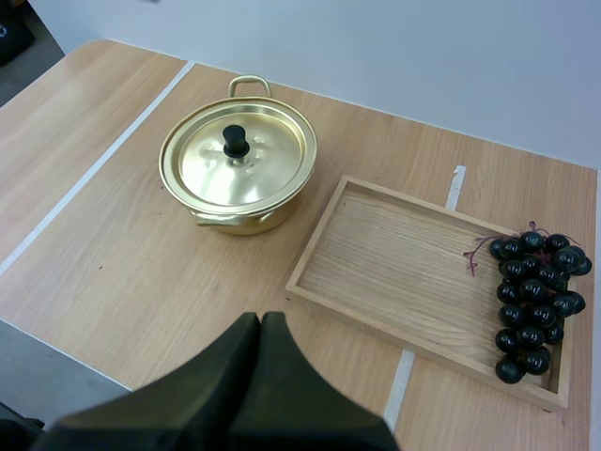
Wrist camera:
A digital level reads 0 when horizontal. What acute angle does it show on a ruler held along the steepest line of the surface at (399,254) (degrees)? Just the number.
1

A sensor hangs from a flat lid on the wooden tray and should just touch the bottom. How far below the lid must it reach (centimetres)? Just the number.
1.6

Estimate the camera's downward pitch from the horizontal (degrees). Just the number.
58

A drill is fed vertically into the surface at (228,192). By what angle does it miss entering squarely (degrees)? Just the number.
5

